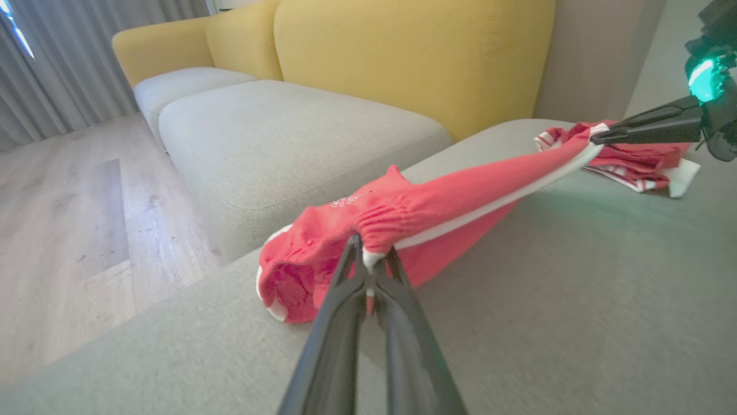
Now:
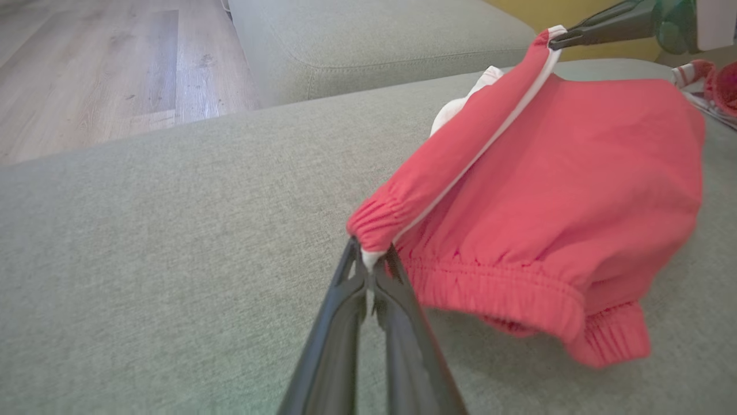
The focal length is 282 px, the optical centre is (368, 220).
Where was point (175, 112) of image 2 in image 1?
[129, 262]
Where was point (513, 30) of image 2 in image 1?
[412, 126]
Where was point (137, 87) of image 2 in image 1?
[88, 246]
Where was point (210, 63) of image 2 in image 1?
[158, 203]
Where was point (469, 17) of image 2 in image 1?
[373, 126]
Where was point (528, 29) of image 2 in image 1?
[423, 119]
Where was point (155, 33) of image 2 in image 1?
[99, 187]
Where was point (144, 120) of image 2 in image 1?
[98, 279]
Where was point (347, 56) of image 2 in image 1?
[278, 193]
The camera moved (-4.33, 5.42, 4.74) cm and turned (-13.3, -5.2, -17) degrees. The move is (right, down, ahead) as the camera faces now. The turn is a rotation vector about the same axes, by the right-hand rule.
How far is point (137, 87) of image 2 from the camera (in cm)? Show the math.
In image 1: (88, 246)
Lens distortion: too large to triangulate
Estimated depth ≈ 98.0 cm
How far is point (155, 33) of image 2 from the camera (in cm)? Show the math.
In image 1: (99, 187)
Lens distortion: too large to triangulate
Estimated depth ≈ 131.3 cm
